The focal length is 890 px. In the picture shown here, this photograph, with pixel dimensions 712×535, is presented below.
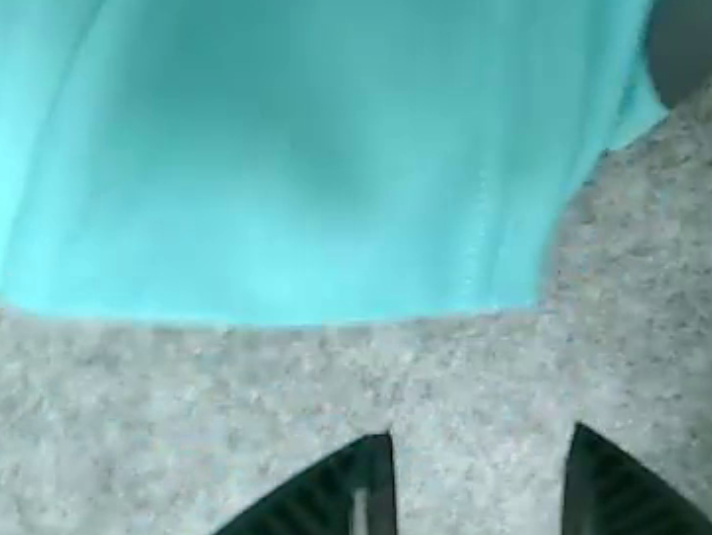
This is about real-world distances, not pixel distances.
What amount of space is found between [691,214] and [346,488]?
0.335 ft

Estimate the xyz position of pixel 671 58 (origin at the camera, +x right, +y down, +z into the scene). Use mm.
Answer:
(59, -39, 164)

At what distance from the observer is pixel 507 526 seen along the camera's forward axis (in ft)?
0.683

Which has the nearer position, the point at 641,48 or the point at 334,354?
the point at 641,48

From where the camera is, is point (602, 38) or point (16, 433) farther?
point (16, 433)

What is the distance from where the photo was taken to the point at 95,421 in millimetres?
209

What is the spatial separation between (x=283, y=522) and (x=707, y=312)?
0.380ft

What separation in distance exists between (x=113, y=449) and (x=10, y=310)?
1.51 inches

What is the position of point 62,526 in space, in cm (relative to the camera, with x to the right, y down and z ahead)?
(-7.0, 6.2, 21.9)

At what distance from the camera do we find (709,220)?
179 millimetres

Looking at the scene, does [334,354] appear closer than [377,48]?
No

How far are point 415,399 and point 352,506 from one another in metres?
0.084

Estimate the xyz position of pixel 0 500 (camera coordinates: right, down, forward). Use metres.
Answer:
(-0.083, 0.055, 0.218)

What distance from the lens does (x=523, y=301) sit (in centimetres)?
18.4

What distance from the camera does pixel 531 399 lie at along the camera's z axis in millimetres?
197

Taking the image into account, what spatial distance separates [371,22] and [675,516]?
0.102 metres

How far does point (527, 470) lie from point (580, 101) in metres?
0.086

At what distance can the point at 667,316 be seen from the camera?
7.37 inches

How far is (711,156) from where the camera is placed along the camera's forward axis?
0.575ft

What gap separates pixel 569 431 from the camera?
19.8 cm

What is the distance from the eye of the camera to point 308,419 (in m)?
0.203
